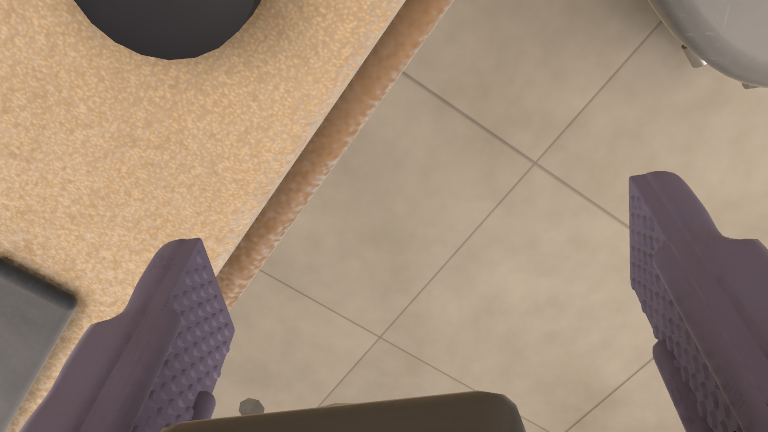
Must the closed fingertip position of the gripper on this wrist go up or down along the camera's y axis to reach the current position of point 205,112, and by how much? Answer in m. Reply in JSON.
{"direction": "up", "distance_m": 0.062}

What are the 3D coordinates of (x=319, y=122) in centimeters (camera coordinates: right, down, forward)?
(-3.4, -5.0, 36.4)

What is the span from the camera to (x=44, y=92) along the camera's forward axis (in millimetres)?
342

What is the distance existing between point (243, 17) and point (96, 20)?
0.206ft

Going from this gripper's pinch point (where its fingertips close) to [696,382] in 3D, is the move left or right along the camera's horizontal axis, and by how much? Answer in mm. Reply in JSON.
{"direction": "right", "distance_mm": 45}

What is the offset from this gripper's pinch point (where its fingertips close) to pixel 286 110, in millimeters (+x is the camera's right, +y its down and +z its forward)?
(-56, -63, 185)

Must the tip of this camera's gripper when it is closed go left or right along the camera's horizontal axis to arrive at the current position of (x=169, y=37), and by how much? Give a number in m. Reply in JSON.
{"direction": "left", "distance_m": 0.098}

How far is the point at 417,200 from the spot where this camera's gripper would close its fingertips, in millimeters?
1002

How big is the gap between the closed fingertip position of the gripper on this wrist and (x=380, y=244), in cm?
104.7

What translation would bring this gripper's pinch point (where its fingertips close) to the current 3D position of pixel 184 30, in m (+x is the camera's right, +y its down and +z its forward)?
(-0.091, -0.087, 0.128)

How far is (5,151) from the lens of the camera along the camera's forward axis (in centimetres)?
35.9

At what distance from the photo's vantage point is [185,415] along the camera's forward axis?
13.6cm

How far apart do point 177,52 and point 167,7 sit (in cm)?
2.2

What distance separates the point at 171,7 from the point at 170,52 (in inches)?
0.88

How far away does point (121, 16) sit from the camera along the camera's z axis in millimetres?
284

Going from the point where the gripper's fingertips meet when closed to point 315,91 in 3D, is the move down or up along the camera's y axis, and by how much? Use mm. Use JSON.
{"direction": "up", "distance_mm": 72}

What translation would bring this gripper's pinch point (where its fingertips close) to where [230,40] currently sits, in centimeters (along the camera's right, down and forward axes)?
(-8.0, -9.3, 16.8)

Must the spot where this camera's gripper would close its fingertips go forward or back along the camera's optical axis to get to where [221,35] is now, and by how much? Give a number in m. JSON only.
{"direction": "forward", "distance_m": 0.134}

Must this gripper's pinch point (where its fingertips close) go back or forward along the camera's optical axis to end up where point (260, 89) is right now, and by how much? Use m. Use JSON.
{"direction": "forward", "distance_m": 0.179}

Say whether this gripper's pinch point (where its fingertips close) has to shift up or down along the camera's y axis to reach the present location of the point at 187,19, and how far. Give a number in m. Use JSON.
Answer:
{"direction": "up", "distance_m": 0.091}
